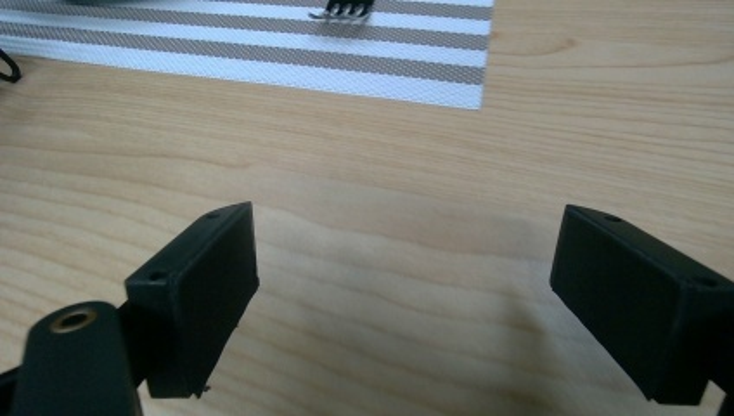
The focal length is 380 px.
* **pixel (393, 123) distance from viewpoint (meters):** 0.15
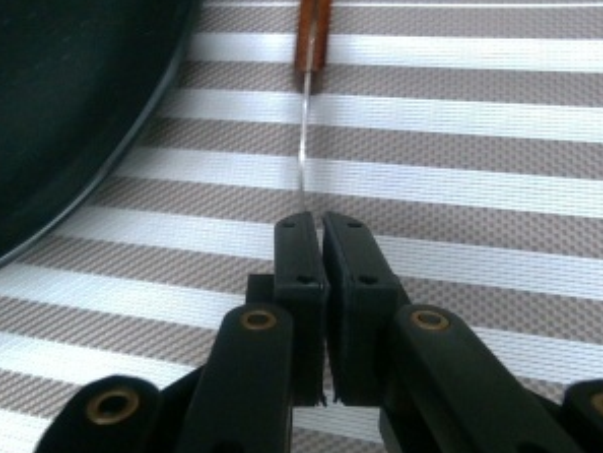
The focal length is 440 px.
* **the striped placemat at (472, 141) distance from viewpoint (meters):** 0.14
